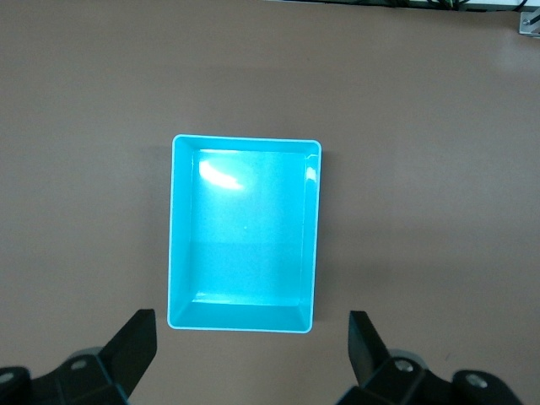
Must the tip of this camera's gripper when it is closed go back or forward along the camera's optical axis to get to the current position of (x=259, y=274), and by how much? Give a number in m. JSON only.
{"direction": "forward", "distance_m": 0.479}

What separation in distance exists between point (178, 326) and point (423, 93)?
626 mm

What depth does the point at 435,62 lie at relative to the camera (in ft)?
2.07

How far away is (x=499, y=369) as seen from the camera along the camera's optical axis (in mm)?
665

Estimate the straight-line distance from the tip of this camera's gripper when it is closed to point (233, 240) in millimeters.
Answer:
479

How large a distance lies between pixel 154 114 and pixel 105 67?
0.417ft

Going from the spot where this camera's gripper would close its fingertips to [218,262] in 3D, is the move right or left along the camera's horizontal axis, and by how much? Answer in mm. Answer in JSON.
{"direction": "left", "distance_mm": 95}

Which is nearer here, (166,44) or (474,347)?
(166,44)

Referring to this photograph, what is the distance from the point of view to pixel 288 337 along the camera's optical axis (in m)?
0.65

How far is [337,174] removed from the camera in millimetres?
638

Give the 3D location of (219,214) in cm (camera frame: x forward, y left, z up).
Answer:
(63.5, 10.2, -1.7)

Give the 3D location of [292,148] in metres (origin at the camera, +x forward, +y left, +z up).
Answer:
(0.591, -0.035, 0.103)

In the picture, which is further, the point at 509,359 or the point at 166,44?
the point at 509,359

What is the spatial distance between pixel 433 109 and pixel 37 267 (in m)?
0.83

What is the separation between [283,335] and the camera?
0.65 meters

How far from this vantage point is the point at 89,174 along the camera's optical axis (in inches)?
24.67

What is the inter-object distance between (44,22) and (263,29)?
1.354ft

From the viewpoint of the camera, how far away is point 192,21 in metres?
0.62

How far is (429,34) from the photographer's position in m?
0.63

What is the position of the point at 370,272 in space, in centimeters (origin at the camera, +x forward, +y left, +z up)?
(64.9, -19.5, -13.1)

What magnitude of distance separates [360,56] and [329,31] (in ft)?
0.25

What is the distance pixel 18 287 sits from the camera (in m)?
0.63

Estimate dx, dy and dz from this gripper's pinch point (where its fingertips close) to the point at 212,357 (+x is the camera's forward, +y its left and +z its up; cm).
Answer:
(48.4, 11.0, -23.9)

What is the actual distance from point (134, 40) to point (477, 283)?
2.706 ft
